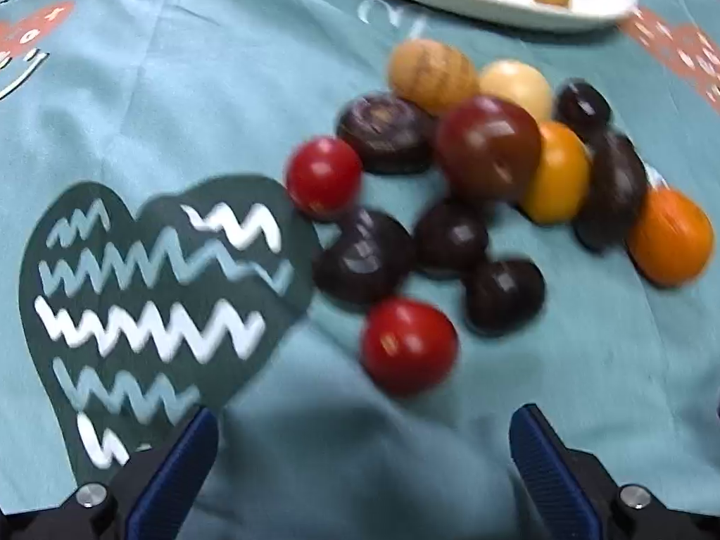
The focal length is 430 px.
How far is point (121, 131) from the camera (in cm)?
18.1
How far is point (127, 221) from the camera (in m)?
0.153
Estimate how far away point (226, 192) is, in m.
0.171
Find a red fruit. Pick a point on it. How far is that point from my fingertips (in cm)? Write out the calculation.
Where the fingertips would meet: pixel (361, 403), depth ~ 13.1 cm
Red fruit: pixel (409, 343), depth ~ 12.5 cm
Forward = object depth - fingertip depth = 12.5 - 13.1 = -0.6 cm
Right of the fingertips ~ 1.4 cm
Down from the fingertips ~ -2.0 cm
Straight-line distance = sqrt(forward**2 + right**2 + down**2) = sqrt((-0.6)**2 + 1.4**2 + (-2.0)**2) = 2.5 cm
